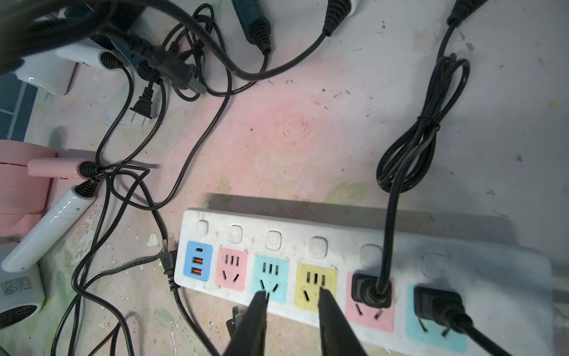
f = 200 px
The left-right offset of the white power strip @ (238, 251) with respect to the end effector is 49 millimetres left.
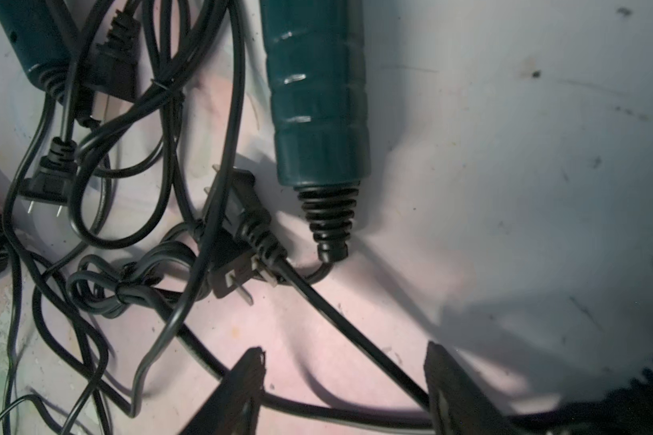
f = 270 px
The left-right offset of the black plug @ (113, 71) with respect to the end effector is 120 millimetres left.
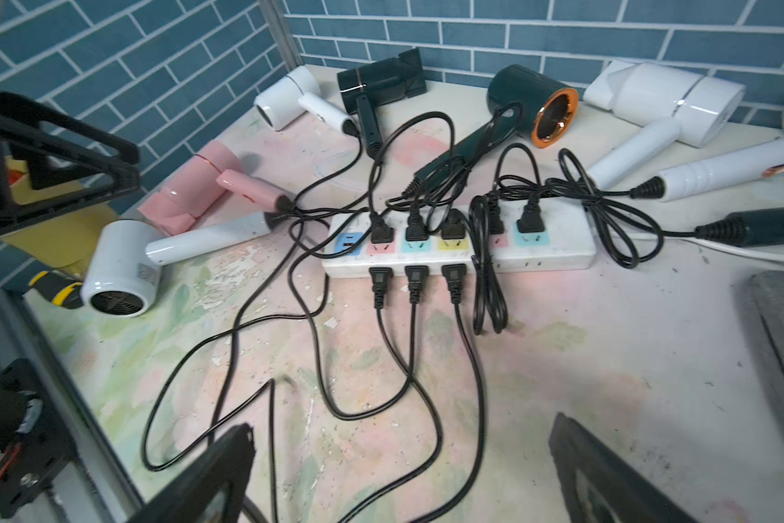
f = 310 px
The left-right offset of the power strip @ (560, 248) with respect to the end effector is 169 millimetres right.
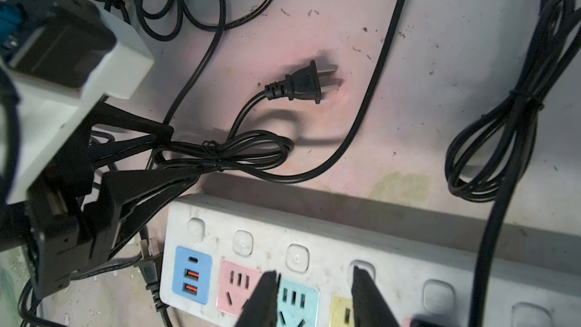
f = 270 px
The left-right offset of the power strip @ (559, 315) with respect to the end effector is 120 millimetres right.
